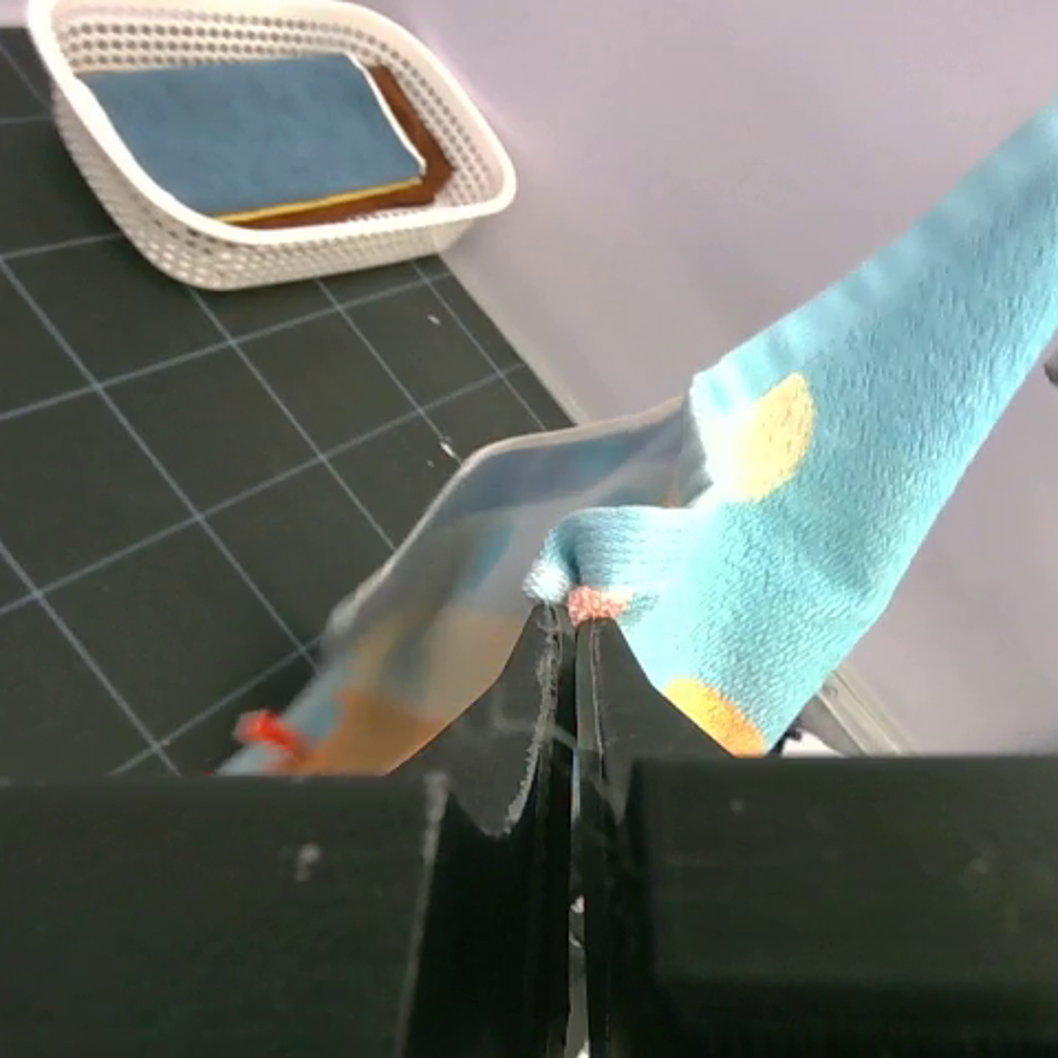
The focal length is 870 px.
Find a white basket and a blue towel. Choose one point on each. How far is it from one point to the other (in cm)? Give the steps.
White basket: at (80, 34), depth ≈ 59.7 cm
Blue towel: at (247, 142), depth ≈ 67.4 cm
Gap across the image ≈ 9.6 cm
Depth gap = 67.4 − 59.7 = 7.7 cm
Distance = √(gap across the image² + depth gap²) = √(9.6² + 7.7²) = 12.3 cm
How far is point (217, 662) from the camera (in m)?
0.52
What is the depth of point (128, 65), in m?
0.64
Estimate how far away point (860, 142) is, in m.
0.64
